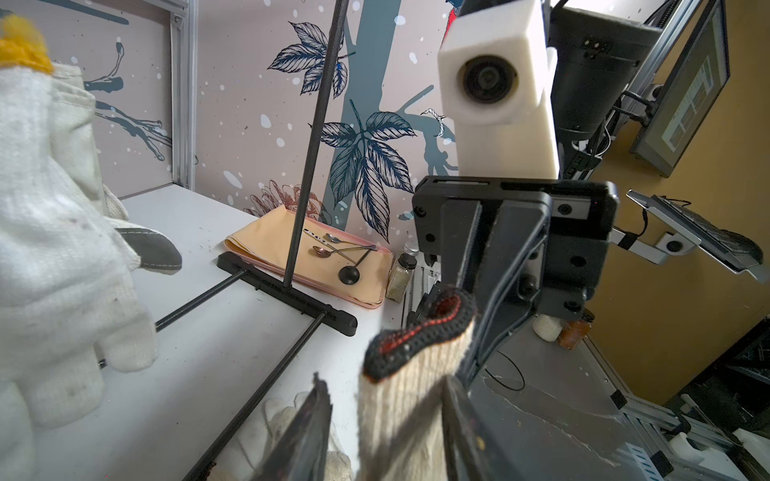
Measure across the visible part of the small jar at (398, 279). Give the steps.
Physical size ≈ 11.2 cm
Edges: (391, 299), (409, 254)
Size in pixels = sqrt((409 - 391)^2 + (299 - 254)^2) = 48 px
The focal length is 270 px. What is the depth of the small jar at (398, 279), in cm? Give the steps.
Depth = focal length * physical size / size in pixels = 270 * 11.2 / 48 = 63.0 cm
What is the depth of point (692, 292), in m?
0.79
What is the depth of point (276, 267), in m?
0.58
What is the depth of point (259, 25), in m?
0.65
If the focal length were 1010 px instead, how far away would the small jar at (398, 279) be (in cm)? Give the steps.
Depth = focal length * physical size / size in pixels = 1010 * 11.2 / 48 = 235.7 cm
